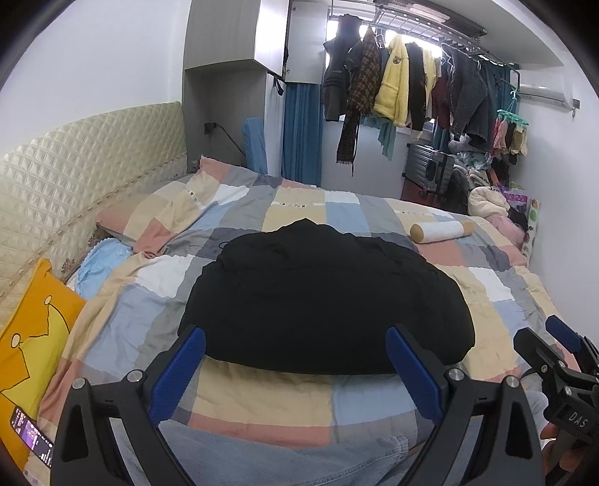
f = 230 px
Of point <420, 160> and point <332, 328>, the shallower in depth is point <332, 328>.
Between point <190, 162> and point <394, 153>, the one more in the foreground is point <190, 162>.
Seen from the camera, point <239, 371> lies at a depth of 37 cm.
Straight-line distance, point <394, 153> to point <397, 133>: 24 cm.
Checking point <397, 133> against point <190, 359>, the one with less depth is point <190, 359>.
